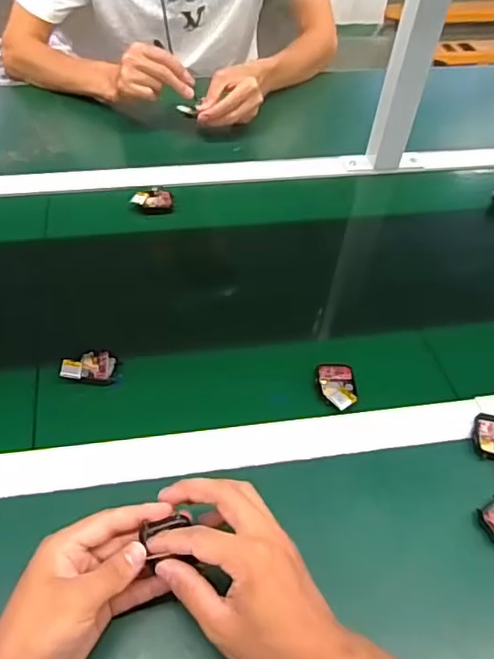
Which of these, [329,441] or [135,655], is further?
[329,441]

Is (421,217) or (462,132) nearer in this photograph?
(421,217)

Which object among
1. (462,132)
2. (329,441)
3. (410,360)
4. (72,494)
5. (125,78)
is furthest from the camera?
(462,132)

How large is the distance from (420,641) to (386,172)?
60.3cm

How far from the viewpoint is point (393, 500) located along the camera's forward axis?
1.585ft

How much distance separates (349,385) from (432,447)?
93 mm

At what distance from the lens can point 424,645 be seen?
1.355 ft

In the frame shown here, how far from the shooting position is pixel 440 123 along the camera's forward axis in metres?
1.207

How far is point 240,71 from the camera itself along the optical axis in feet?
2.751

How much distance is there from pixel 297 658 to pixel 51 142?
794mm

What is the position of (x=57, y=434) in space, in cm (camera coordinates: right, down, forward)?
(-17.9, 10.0, 51.8)

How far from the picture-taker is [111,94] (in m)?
0.844

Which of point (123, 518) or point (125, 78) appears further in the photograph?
point (125, 78)

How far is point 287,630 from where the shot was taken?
0.337 m

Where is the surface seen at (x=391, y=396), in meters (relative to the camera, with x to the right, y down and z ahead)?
(0.149, 0.070, 0.590)

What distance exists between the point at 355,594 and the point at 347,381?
19.2 cm

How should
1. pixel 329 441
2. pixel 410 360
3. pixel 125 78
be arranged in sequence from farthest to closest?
pixel 125 78 → pixel 410 360 → pixel 329 441

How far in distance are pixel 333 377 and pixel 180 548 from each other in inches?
9.86

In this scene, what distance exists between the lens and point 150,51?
2.585 ft

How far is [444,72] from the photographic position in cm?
117.1

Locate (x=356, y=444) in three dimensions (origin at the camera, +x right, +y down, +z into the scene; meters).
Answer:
(0.100, 0.105, 0.517)

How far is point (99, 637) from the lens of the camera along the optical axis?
1.263 ft

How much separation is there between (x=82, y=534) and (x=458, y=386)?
0.382 metres
